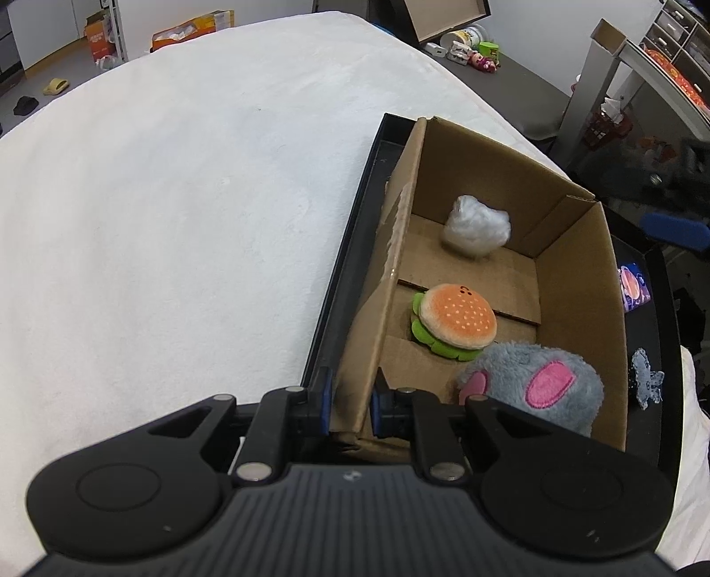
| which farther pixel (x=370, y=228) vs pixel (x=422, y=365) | Pixel (x=370, y=228). |
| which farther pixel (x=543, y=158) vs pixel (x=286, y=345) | Pixel (x=543, y=158). |
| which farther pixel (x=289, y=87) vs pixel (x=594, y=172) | Pixel (x=594, y=172). |
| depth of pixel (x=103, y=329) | 0.19 metres. |
